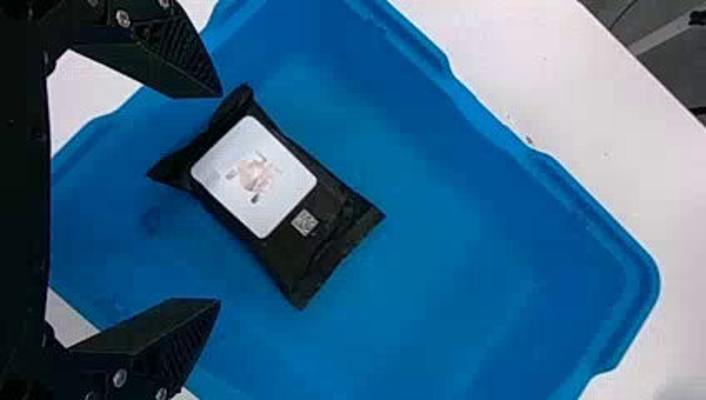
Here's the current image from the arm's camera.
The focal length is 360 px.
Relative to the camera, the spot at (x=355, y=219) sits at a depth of 0.259 m.
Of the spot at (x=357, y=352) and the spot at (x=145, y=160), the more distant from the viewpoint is the spot at (x=357, y=352).
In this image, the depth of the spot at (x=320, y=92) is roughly 0.279 m.
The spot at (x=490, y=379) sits 0.262 m from the camera.
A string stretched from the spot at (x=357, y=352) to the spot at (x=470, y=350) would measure 0.090 m.
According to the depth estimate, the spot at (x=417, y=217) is 0.283 m from the camera.
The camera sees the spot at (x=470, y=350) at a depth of 0.280 m.
